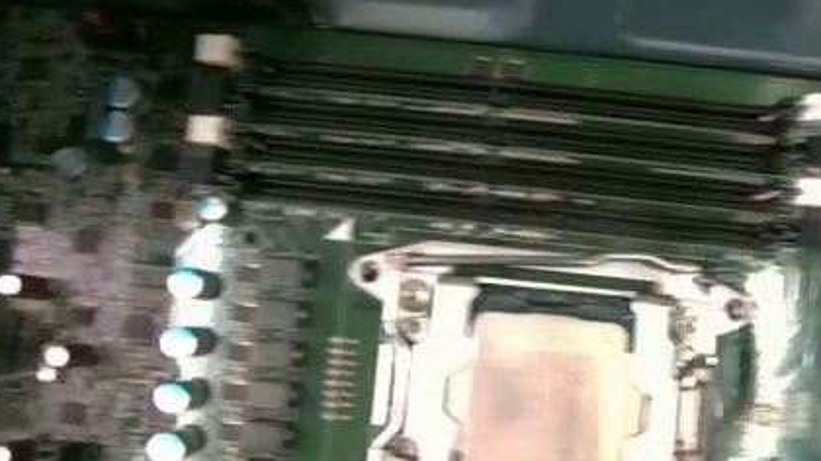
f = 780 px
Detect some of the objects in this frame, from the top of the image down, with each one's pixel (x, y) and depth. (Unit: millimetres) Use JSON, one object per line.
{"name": "cylindrical capacitor", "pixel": [124, 92], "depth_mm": 195}
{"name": "black RAM slot", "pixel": [626, 137], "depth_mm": 199}
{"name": "black RAM slot", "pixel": [606, 182], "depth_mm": 199}
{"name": "black RAM slot", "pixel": [311, 186], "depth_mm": 199}
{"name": "cylindrical capacitor", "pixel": [212, 208], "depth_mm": 193}
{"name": "cylindrical capacitor", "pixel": [184, 284], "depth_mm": 192}
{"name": "cylindrical capacitor", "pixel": [178, 342], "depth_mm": 191}
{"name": "cylindrical capacitor", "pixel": [55, 354], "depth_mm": 188}
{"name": "cylindrical capacitor", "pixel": [171, 397], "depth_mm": 190}

